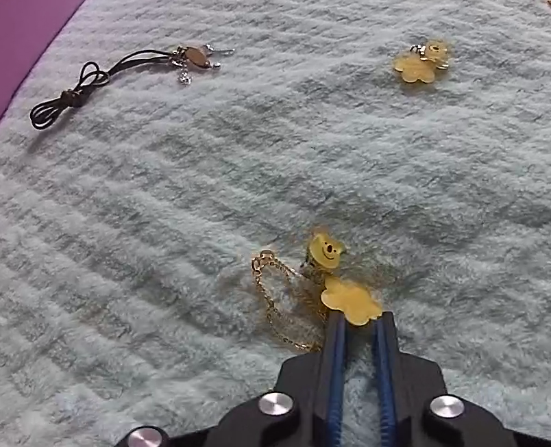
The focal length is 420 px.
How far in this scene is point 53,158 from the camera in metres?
0.20

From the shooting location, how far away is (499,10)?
20.5cm

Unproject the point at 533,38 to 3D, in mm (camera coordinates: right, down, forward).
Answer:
(139, -105, 185)

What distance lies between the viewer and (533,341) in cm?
10.2

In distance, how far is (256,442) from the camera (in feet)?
0.23

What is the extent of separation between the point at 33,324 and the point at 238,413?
0.349ft

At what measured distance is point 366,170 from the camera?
15.0cm

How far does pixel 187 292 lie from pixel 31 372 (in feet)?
0.23

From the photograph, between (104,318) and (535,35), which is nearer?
(104,318)

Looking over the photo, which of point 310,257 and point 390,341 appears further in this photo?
point 310,257

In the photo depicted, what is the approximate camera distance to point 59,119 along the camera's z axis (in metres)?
0.21

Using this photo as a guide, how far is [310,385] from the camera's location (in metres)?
0.09

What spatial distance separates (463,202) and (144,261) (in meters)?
0.11

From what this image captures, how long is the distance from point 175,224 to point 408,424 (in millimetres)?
108

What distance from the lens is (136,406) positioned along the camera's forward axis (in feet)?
0.38

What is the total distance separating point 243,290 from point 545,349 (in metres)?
0.09

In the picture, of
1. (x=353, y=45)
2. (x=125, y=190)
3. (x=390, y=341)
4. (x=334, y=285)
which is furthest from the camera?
(x=353, y=45)

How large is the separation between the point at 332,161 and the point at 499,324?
8.4 cm

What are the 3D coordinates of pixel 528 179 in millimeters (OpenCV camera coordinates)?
(92, -17, 133)

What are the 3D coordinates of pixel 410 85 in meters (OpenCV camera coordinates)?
(0.059, -0.063, 0.176)

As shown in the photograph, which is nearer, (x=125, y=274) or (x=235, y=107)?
(x=125, y=274)

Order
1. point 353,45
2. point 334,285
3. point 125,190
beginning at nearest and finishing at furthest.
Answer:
point 334,285
point 125,190
point 353,45

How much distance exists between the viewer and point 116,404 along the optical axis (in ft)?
0.38
